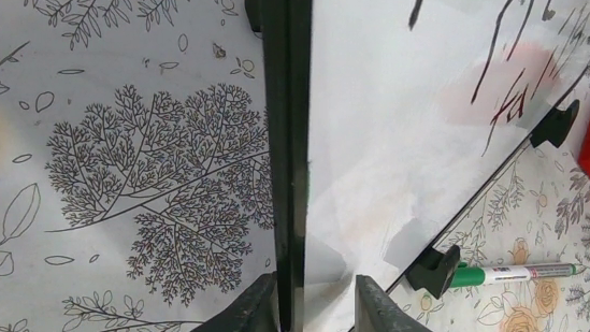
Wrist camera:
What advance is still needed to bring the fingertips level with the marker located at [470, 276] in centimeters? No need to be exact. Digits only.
6
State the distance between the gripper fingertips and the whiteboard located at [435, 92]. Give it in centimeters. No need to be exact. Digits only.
7
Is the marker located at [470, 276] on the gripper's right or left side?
right
